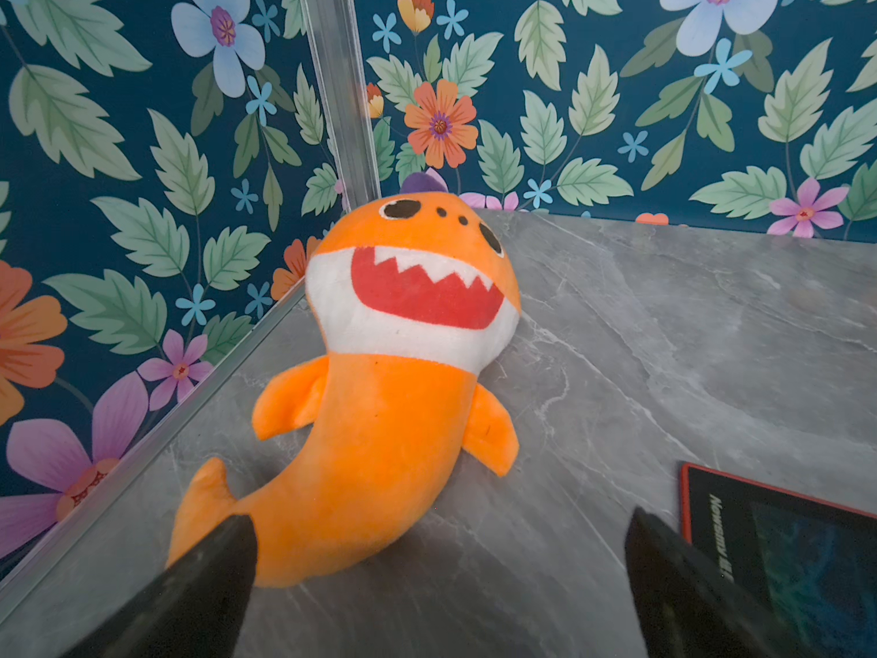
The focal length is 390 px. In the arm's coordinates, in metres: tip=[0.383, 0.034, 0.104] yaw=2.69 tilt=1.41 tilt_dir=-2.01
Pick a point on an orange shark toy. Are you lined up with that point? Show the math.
Orange shark toy: pixel (410, 281)
Spot straight below the gripper: (466, 656)
Error right in the picture ≈ -0.023 m
Error up in the picture ≈ 0.111 m
Picture right, in the arm's axes = (cos(yaw), sin(yaw)) = (cos(2.69), sin(2.69)) = (-0.900, 0.436)
Picture up, in the arm's axes = (-sin(yaw), cos(yaw)) = (-0.436, -0.900)
Move = error right × picture right + error up × picture up = -0.023 × (-0.900, 0.436) + 0.111 × (-0.436, -0.900) = (-0.028, -0.110) m
New position = tip + move = (0.383, 0.034) + (-0.028, -0.110) = (0.355, -0.076) m
Distance to move = √((-0.028)² + (-0.110)²) = 0.114 m
Lined up (within 0.02 m)? 0.114 ≥ 0.02, so no
